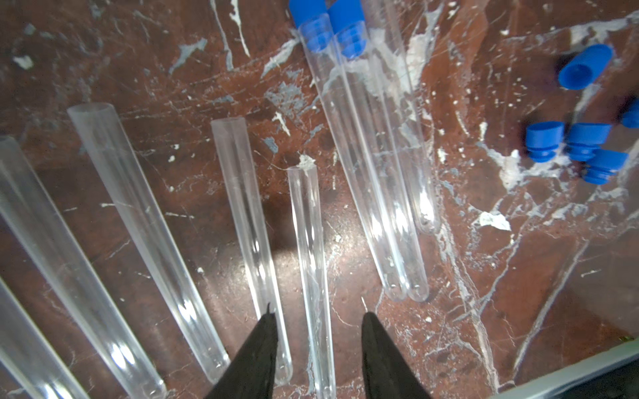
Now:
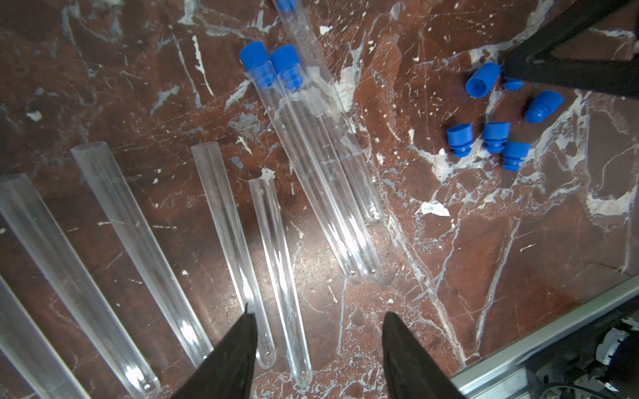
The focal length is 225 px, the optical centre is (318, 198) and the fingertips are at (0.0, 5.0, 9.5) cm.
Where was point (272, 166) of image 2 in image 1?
[312, 153]
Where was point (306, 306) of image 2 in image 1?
[335, 317]
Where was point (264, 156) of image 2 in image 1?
[304, 140]
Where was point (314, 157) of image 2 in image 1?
[366, 145]
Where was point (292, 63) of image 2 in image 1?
[355, 21]
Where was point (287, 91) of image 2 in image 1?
[342, 58]
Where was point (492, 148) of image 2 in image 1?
[576, 154]
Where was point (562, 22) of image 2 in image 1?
out of view
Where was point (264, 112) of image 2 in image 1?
[310, 83]
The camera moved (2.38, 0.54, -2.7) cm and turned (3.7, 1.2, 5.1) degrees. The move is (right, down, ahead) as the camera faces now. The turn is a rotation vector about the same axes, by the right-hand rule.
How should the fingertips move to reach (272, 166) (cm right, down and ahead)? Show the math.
In image 1: (312, 153)
Lens distortion: small
With the camera's turn undone = (312, 153) rotated by (-3.7, -1.2, -5.1) degrees = (304, 169)
Shift in x = 304 − 272 = 32 px
Pixels from centre = 304 − 318 = -14 px
Depth = (focal length × move right − pixels from centre × move ahead) / shift = (225 × 2.38 − (-14) × (-2.7)) / 32 = (535.5 − 37.8) / 32 = 497.7 / 32 = 15.6 cm
Right of the camera = (x − centre x) × depth / focal length = (272 − 318) × 15.6 / 225 = -3.2 cm
Down from the camera = (y − centre y) × depth / focal length = (166 − 198) × 15.6 / 225 = -2.2 cm
Offset = (right, down, depth) − fingertips = (-3.2, -2.2, 15.6) − (0.0, 5.0, 9.5) = (-3.2, -7.2, 6.1) cm
Between the fingers? no
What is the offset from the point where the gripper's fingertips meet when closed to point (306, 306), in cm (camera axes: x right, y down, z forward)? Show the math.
In image 1: (335, 317)
Lens distortion: small
With the camera's turn undone = (335, 317) rotated by (-3.7, -1.2, -5.1) degrees = (342, 334)
Shift in x = 342 − 306 = 36 px
Pixels from centre = 342 − 318 = 24 px
Depth = (focal length × move right − pixels from centre × move ahead) / shift = (225 × 2.38 − 24 × (-2.7)) / 36 = (535.5 − (-64.8)) / 36 = 600.3 / 36 = 16.7 cm
Right of the camera ≈ -0.9 cm
Down from the camera ≈ 7.5 cm
Offset = (right, down, depth) − fingertips = (-0.9, 7.5, 16.7) − (0.0, 5.0, 9.5) = (-0.9, 2.5, 7.2) cm
Between the fingers? no
